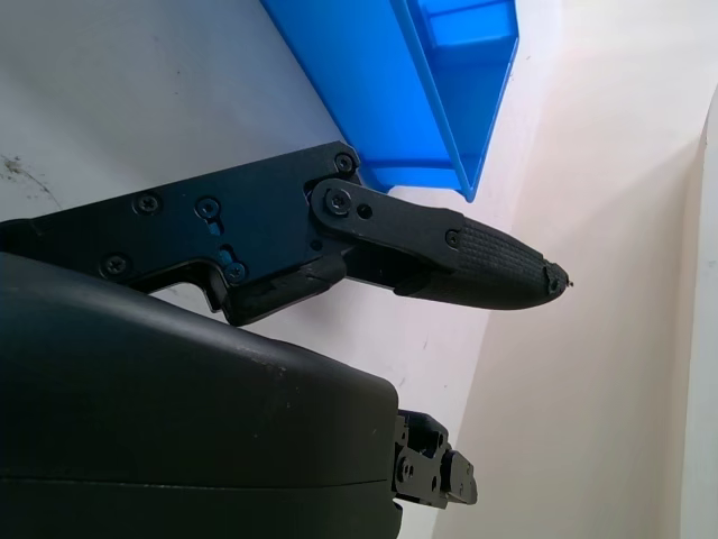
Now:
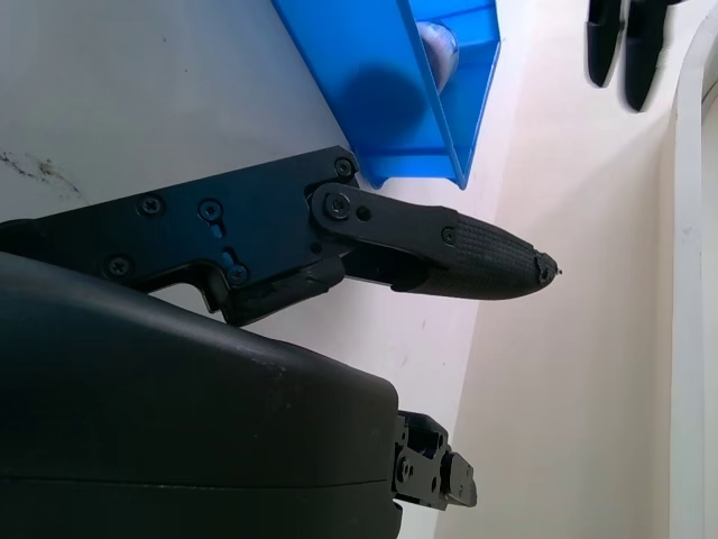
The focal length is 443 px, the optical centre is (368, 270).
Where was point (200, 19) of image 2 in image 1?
[197, 21]
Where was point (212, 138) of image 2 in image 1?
[203, 143]
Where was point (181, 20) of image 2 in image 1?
[176, 21]
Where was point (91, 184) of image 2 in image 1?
[64, 185]
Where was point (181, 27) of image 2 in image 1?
[175, 28]
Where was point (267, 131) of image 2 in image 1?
[265, 139]
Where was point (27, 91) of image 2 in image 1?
out of view
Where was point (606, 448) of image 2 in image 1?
[613, 488]
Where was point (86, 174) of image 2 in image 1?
[59, 175]
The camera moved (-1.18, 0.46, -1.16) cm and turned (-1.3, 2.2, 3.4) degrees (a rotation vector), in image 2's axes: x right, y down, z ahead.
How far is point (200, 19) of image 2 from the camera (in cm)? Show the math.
Match in image 1: (197, 21)
Lens distortion: small
Corrected for the turn = (197, 21) rotated by (1.3, -2.2, -3.4) degrees = (159, 15)
Parallax in x = 159 - 200 = -41 px
Pixels from centre = 159 - 368 = -209 px
Depth = (focal length · move right - pixels from centre · move ahead) / parallax = (443 · (-1.18) - (-209) · (-1.16)) / (-41) = (-522.74 - 242.44) / (-41) = -765.18 / (-41) = 18.7 cm
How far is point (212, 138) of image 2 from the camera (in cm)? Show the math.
Match in image 1: (203, 143)
Lens distortion: small
Corrected for the turn = (203, 143) rotated by (1.3, -2.2, -3.4) degrees = (174, 141)
Parallax in x = 174 - 212 = -38 px
Pixels from centre = 174 - 368 = -194 px
Depth = (focal length · move right - pixels from centre · move ahead) / parallax = (443 · (-1.18) - (-194) · (-1.16)) / (-38) = (-522.74 - 225.04) / (-38) = -747.78 / (-38) = 19.7 cm
